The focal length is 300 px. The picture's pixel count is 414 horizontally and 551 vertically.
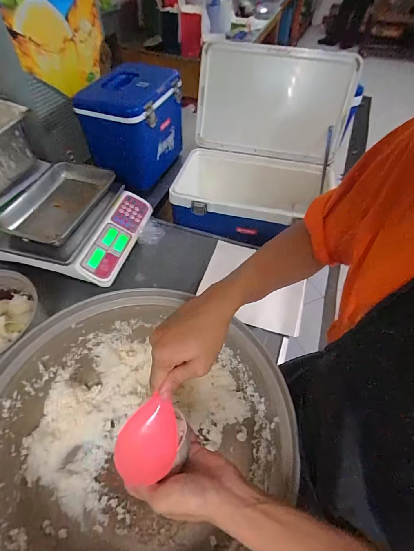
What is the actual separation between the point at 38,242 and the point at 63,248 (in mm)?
56

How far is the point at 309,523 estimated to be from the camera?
321mm

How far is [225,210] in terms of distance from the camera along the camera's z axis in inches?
35.80

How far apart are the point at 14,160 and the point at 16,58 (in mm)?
269

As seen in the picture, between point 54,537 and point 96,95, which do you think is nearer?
point 54,537

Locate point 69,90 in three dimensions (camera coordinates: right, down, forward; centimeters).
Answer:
(-44.5, -60.0, 98.5)

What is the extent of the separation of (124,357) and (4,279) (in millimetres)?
357

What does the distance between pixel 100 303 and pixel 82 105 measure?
2.070ft

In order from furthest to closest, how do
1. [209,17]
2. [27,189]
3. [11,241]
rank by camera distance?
1. [209,17]
2. [27,189]
3. [11,241]

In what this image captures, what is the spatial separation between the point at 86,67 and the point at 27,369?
3.229 feet

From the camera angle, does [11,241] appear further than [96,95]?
No

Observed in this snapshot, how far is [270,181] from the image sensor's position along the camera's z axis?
3.744ft

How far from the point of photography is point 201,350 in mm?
346

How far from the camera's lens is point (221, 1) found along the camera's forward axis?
1855 mm

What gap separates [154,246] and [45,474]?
1.923 feet

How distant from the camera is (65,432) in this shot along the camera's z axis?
1.865 ft

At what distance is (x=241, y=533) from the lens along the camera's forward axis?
1.016 feet

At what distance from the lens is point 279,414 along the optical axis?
46.2 centimetres

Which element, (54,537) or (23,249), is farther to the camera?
(23,249)

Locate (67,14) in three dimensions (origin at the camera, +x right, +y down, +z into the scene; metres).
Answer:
(-0.414, -0.775, 0.905)

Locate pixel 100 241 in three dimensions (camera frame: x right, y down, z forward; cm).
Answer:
(-28.8, -9.3, 82.6)

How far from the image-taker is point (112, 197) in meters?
0.892

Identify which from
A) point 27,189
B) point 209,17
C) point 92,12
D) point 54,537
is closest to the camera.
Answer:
point 54,537
